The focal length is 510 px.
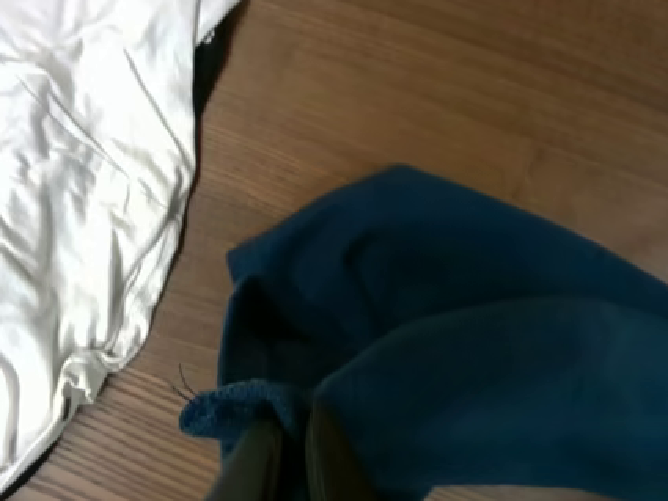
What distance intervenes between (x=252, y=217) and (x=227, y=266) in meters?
0.034

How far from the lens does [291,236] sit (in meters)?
0.307

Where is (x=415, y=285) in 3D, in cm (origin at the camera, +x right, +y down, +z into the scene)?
(5.0, 2.1, 32.0)

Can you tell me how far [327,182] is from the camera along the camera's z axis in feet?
1.027

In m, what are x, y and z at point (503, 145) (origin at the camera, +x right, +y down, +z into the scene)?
(0.105, -0.066, 0.325)

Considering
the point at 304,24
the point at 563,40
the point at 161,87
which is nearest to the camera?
the point at 161,87

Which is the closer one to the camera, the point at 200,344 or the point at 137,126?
the point at 137,126

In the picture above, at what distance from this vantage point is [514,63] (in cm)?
32.1

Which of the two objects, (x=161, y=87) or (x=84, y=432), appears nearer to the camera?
(x=161, y=87)

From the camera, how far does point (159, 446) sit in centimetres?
31.4

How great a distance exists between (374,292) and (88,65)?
0.210m

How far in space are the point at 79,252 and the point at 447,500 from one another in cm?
28.0

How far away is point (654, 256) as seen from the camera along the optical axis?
0.343m

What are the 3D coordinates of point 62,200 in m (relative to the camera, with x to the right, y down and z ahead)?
(-0.152, -0.028, 0.274)

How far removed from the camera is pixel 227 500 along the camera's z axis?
0.060 m

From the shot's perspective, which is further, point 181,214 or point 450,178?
point 450,178

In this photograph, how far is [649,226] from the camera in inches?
13.44

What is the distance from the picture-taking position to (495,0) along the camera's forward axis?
1.039 feet

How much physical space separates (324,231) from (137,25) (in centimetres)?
15.5

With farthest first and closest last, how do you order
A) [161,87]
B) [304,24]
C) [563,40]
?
1. [563,40]
2. [304,24]
3. [161,87]

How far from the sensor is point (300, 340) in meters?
0.310

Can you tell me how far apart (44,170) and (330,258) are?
0.549 feet

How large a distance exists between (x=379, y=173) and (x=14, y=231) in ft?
0.687
